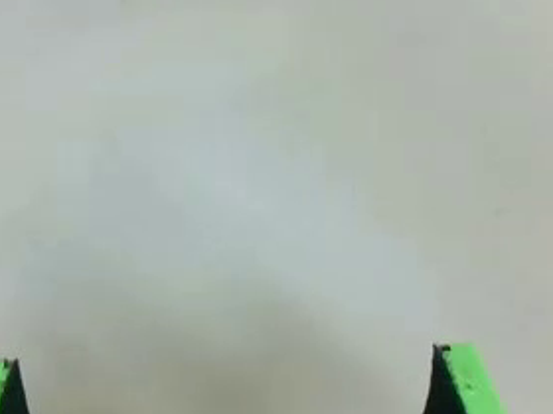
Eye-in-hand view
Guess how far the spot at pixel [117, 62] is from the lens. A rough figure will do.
0.25 m
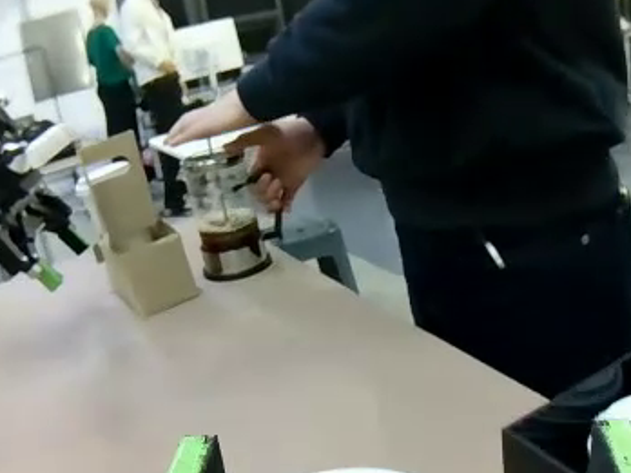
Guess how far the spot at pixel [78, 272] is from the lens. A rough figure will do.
1.06 m
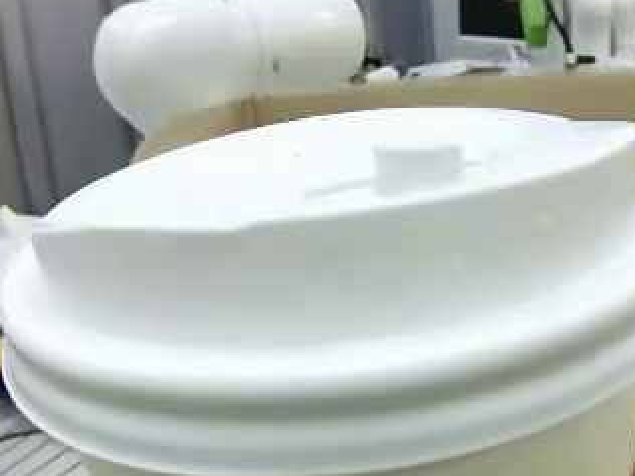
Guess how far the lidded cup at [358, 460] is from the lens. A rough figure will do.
0.06 m
